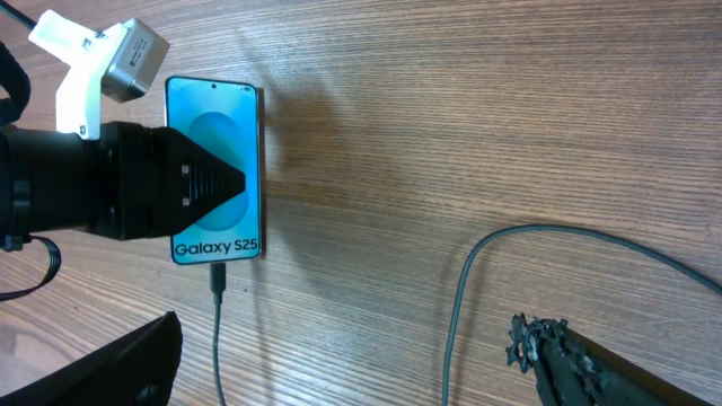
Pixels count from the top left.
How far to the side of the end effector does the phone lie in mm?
107 mm to the left
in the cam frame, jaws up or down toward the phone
Up
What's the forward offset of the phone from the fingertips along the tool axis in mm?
196 mm
